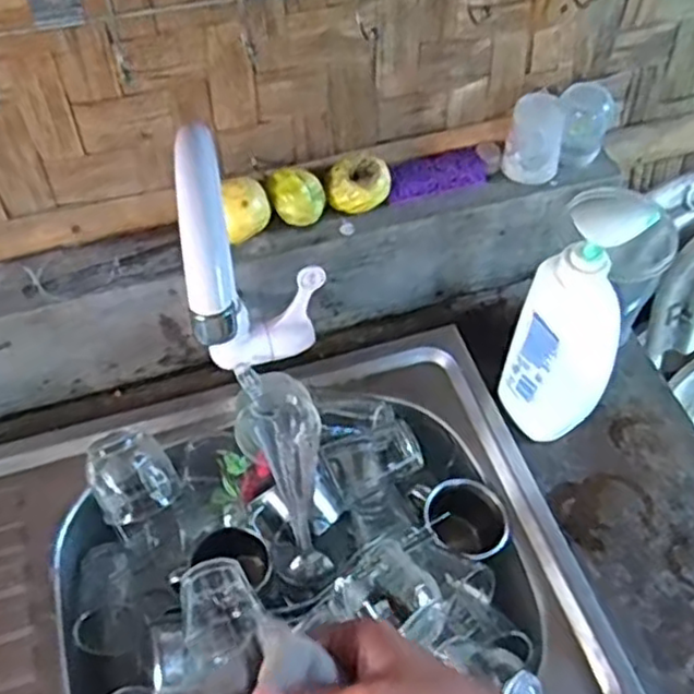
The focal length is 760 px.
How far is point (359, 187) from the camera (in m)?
0.661
